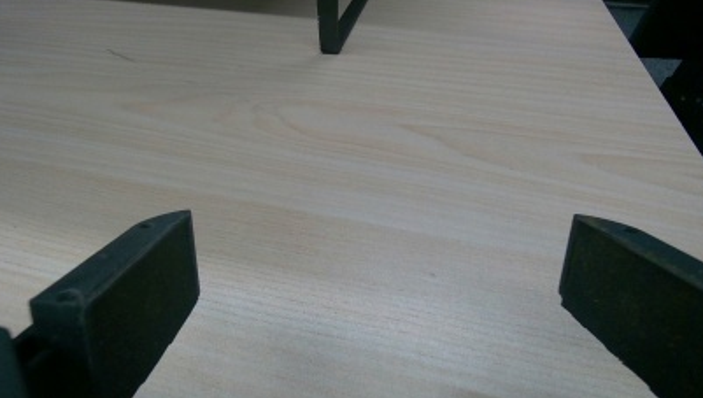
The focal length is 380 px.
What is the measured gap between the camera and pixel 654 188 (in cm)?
21.8

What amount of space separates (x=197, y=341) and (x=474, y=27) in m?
0.36

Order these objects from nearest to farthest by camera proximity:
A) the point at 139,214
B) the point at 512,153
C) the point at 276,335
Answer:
the point at 276,335 < the point at 139,214 < the point at 512,153

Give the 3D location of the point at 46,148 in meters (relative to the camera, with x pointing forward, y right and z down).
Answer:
(0.242, -0.199, -0.033)

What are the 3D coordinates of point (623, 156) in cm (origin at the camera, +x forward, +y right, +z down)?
(23.7, 16.7, -2.6)

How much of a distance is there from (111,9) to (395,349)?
472 mm

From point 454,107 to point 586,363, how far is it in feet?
0.59

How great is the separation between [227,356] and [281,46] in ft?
0.92

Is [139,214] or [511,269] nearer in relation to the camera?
[511,269]

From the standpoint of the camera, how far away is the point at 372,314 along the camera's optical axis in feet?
0.54

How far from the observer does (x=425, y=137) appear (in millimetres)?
251

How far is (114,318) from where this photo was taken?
2.35 inches

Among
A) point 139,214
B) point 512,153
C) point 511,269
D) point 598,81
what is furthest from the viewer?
point 598,81

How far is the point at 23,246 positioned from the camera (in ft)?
0.61

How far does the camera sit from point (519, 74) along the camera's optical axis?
1.009ft

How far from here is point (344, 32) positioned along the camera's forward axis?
0.35 m

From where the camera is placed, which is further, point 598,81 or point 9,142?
point 598,81

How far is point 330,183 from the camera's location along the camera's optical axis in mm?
220

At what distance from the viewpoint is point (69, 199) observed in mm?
210

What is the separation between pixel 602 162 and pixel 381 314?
172mm

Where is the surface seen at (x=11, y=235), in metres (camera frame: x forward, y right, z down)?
(0.192, -0.176, 0.019)

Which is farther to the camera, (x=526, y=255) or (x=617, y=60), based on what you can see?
(x=617, y=60)

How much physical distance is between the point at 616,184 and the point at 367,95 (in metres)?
0.17
